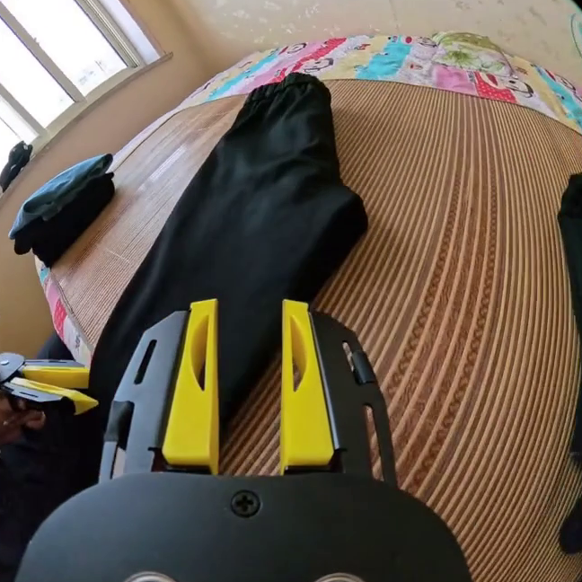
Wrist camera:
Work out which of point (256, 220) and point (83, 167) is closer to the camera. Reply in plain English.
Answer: Point (256, 220) is closer to the camera.
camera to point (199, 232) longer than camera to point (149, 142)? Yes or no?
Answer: no
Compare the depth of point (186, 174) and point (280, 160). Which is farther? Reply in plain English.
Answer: Point (186, 174) is further.
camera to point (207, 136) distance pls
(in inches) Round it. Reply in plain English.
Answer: It's roughly 21 inches from the lens.
